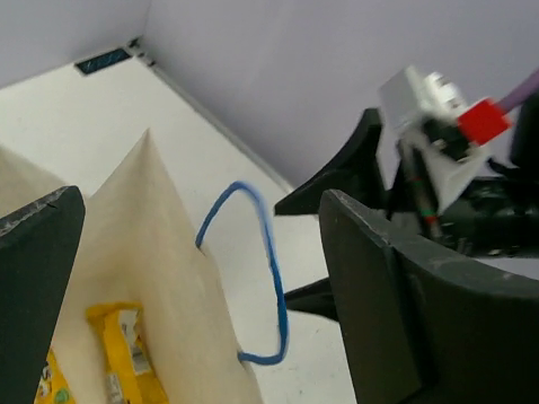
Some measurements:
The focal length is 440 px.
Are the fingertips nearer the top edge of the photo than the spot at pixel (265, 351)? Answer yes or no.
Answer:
yes
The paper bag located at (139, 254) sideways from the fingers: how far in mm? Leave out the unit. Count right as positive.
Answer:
-68
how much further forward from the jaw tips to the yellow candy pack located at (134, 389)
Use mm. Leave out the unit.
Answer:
10
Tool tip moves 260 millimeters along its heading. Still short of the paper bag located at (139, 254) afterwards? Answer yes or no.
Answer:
no
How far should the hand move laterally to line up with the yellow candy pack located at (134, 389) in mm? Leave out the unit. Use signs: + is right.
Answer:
-75
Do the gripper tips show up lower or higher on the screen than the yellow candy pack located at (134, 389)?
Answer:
higher
